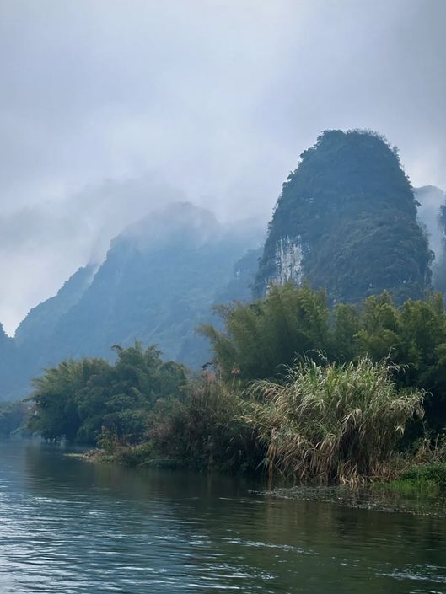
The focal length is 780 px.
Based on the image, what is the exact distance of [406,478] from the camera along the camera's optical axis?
1883 centimetres

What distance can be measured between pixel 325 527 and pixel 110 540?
3.53 m

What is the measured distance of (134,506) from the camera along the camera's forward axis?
1378 cm

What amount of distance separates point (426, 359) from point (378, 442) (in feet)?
20.3

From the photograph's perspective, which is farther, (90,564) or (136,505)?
(136,505)

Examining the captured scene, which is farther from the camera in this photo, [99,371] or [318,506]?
[99,371]

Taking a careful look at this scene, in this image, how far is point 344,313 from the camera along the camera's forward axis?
2943 centimetres

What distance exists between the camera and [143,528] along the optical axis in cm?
1082

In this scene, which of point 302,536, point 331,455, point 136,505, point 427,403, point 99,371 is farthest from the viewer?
point 99,371

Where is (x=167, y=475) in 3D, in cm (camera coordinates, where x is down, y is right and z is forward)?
(547, -170, 2377)

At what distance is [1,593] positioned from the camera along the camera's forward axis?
21.6 feet

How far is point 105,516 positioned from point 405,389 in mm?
13124

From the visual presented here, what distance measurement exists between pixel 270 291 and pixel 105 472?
10.4 metres

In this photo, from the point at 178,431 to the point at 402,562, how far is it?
19.2 meters

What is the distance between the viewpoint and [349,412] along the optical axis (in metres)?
19.4

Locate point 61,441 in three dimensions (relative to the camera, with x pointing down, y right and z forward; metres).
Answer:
(13.33, -14.87, 71.69)

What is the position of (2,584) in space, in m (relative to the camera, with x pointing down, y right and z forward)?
(2.58, -1.98, 6.95)

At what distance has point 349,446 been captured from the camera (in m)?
19.8

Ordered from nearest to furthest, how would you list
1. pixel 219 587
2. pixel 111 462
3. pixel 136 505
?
pixel 219 587, pixel 136 505, pixel 111 462

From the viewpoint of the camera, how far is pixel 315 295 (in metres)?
30.7

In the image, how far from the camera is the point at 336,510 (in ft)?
46.6

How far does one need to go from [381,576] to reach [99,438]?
32.7m

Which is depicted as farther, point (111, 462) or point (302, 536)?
point (111, 462)
